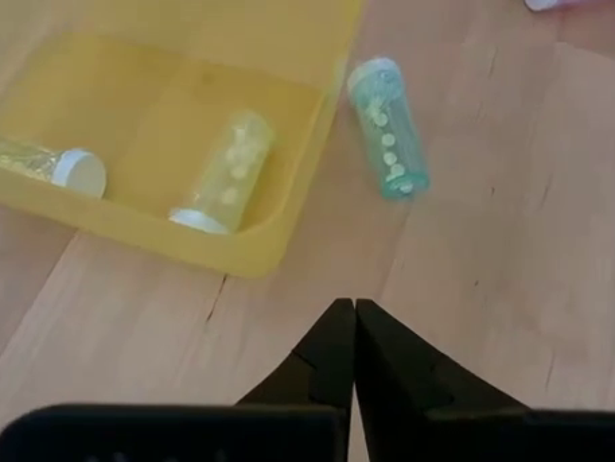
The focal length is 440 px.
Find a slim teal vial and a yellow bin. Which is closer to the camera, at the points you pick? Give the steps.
Slim teal vial: pixel (377, 85), depth ≈ 21.3 cm
Yellow bin: pixel (119, 78), depth ≈ 23.7 cm
Compare the depths: 21.3 < 23.7
Closer to the camera: slim teal vial
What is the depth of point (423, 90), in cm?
23.6
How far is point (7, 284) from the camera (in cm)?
19.5
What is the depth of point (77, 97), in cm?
23.2
